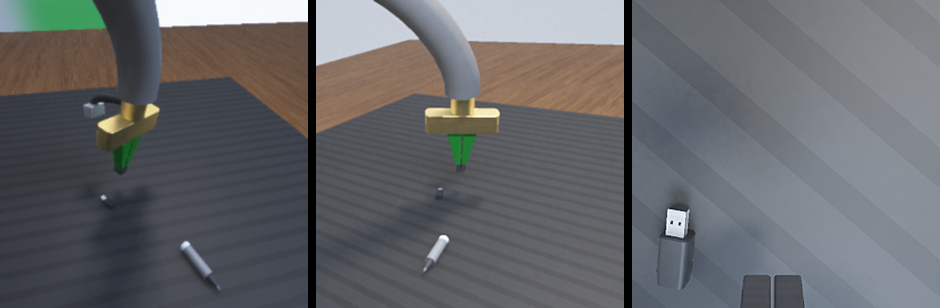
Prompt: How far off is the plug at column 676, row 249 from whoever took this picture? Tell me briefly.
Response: About 6.0 in.

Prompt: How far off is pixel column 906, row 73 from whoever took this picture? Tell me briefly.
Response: About 5.5 in.

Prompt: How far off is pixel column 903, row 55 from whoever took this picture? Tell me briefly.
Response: About 5.5 in.

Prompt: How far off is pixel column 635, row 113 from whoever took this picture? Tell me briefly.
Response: About 6.1 in.

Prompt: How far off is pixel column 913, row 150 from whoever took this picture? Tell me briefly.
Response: About 5.8 in.

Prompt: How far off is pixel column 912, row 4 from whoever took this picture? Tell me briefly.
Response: About 5.3 in.

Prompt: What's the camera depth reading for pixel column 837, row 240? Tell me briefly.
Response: About 6.2 in.

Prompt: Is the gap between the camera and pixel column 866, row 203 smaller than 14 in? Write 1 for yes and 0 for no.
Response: 1

